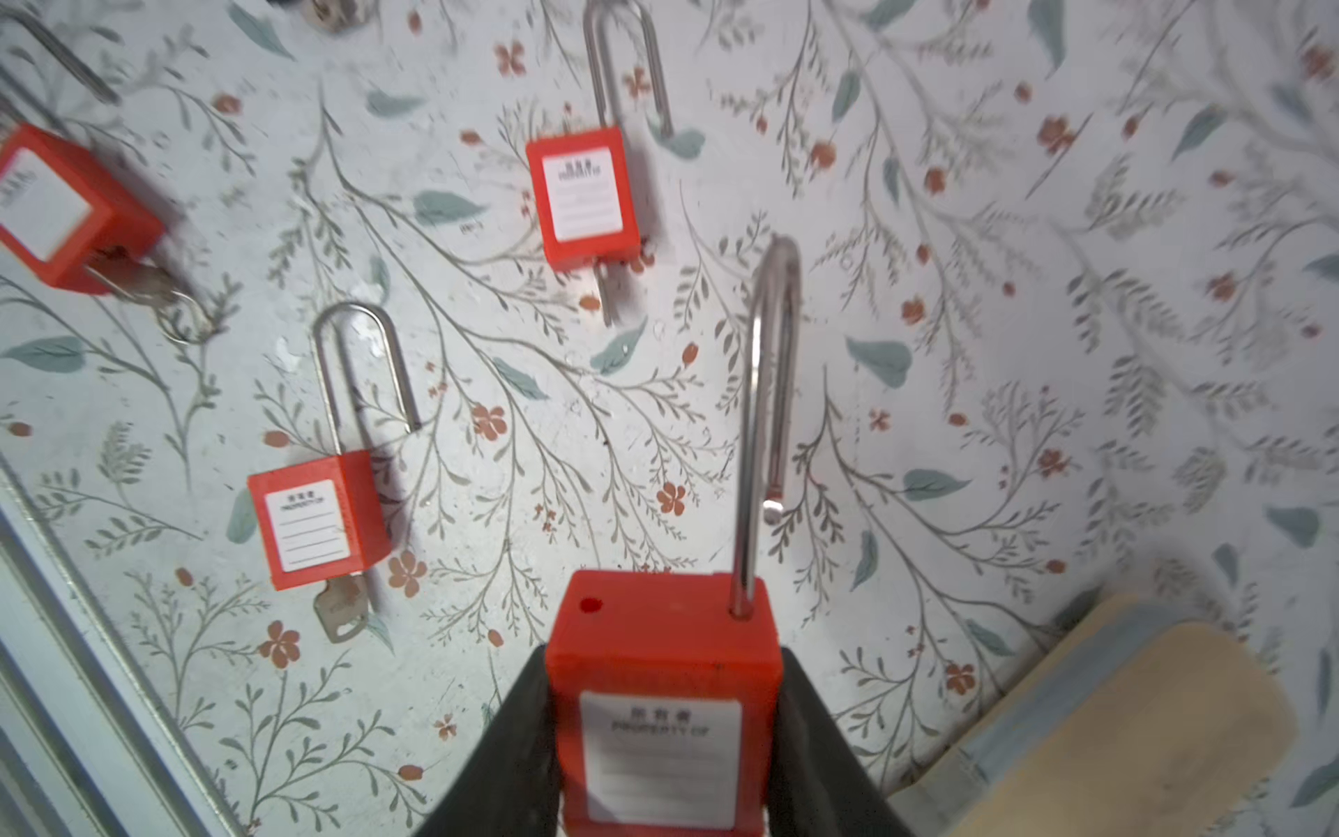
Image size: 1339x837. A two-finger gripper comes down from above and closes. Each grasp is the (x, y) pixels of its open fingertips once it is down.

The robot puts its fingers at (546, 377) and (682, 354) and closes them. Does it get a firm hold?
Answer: No

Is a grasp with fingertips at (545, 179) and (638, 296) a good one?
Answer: No

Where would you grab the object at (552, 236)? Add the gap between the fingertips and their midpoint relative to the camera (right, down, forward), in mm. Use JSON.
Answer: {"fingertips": [[523, 250], [661, 226]], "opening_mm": 60, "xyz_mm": [-31, -67, 203]}

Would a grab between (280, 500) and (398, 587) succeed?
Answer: No

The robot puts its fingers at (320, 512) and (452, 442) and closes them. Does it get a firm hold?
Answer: No

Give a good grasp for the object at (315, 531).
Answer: [[252, 579], [421, 476]]

